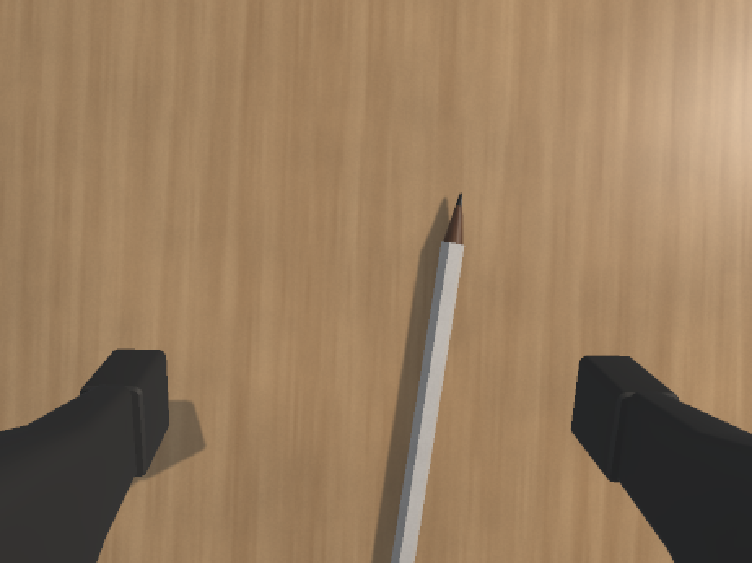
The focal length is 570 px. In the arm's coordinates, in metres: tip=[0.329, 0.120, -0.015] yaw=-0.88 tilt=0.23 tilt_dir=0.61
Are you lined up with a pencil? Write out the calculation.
Pencil: at (425, 420)
Spot straight below the gripper: (346, 326)
Gap right in the image ~ 0.025 m
Gap up in the image ~ -0.028 m
Image right, in the arm's axes = (cos(yaw), sin(yaw)) = (cos(-0.88), sin(-0.88)) = (0.637, -0.771)
Image up, in the arm's axes = (-sin(yaw), cos(yaw)) = (0.771, 0.637)
Move = gap right * image right + gap up * image up = 0.025 * (0.637, -0.771) + (-0.028) * (0.771, 0.637) = (-0.006, -0.037) m
New position = tip + move = (0.329, 0.120) + (-0.006, -0.037) = (0.323, 0.083) m
Distance to move = sqrt((-0.006)**2 + (-0.037)**2) = 0.037 m
Lined up (within 0.02 m)? 0.037 >= 0.02, so no
